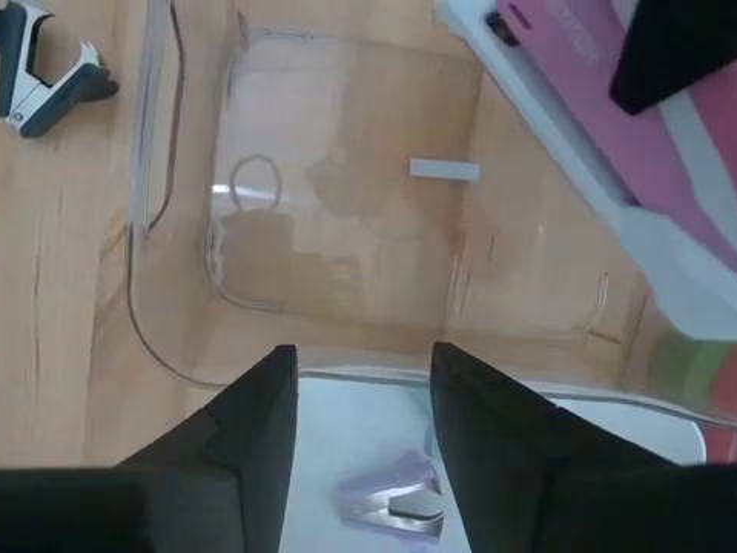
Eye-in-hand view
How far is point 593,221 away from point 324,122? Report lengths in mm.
166 mm
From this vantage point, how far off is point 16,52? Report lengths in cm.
21 cm
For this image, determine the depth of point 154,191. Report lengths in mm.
245 mm
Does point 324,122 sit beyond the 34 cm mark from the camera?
no
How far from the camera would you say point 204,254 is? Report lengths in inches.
10 in
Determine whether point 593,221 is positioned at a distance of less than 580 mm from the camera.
yes
